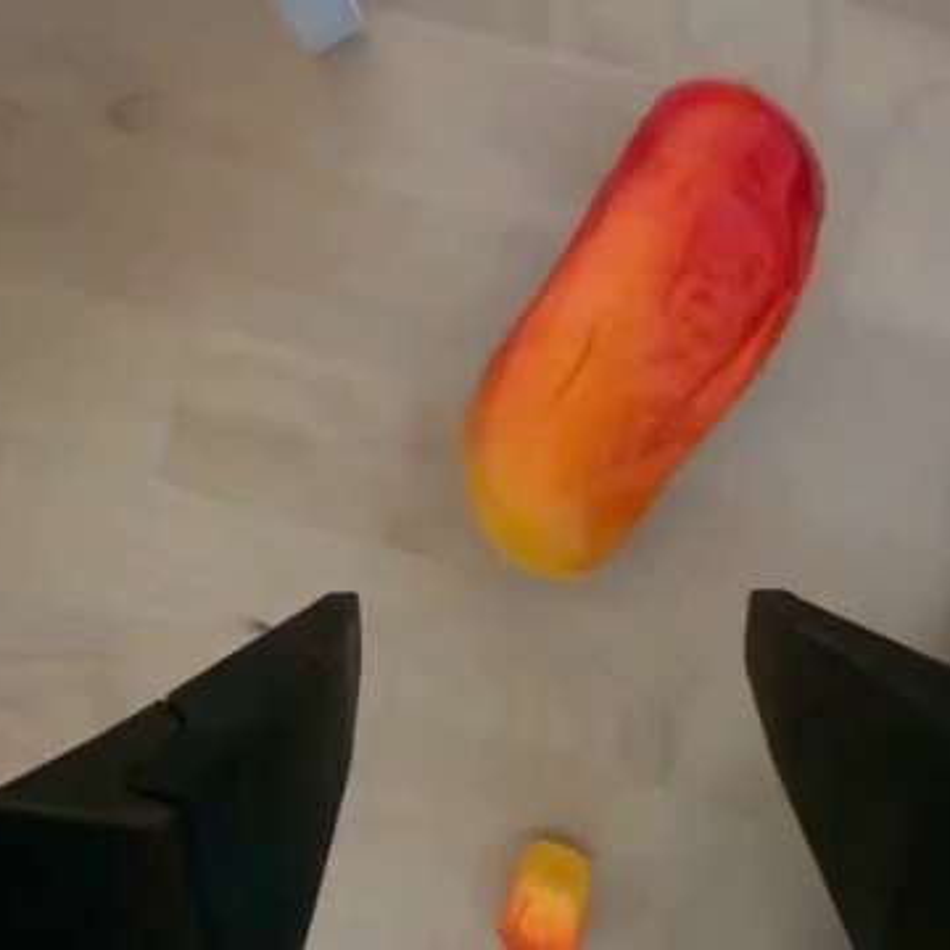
### Sanity check: how long is the red-orange fruit really (centimetres)?
Estimated 11.6 centimeters.

### Can you estimate how wide the red-orange fruit actually is (centimetres)?
Approximately 5.0 centimeters.

### Could you estimate how far the red-orange fruit is from the camera (centimetres)?
18.3 centimeters, roughly.

